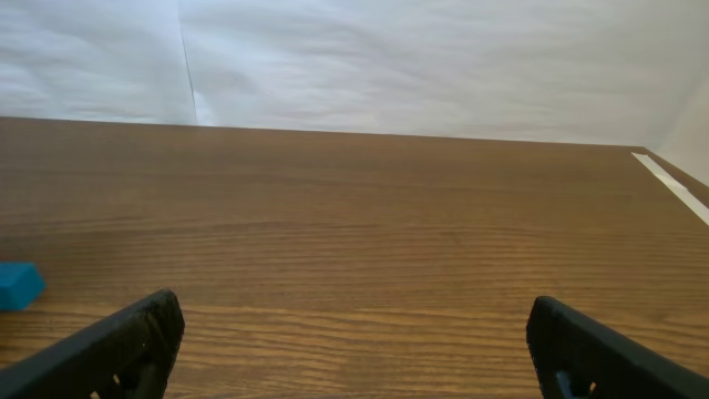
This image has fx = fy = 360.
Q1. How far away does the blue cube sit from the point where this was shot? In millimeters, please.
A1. approx. 283 millimeters

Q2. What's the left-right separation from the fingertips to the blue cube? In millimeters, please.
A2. left by 265 millimeters

